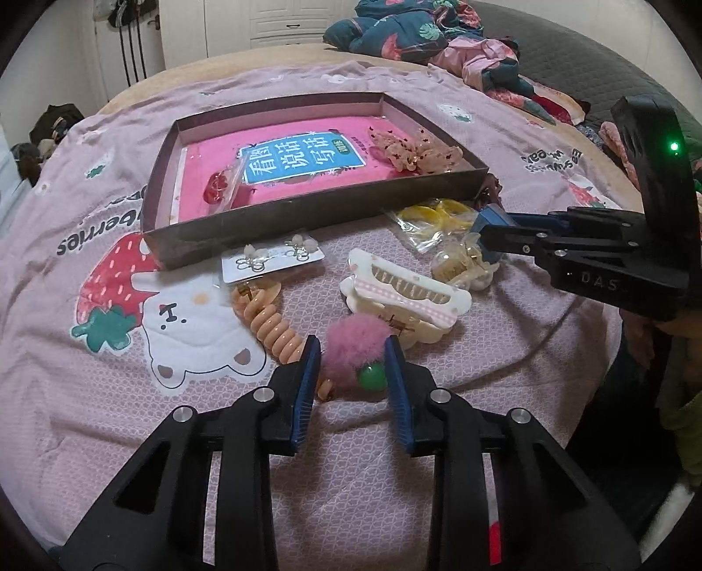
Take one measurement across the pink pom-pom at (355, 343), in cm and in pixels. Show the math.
Physical size ≈ 3.7 cm
Edge pixels: (341, 387), (365, 314)
Size in the image = √((365 - 341)² + (387 - 314)²) = 77 px
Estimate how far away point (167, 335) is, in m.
0.132
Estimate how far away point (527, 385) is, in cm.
14.0
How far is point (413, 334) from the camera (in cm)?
14.2
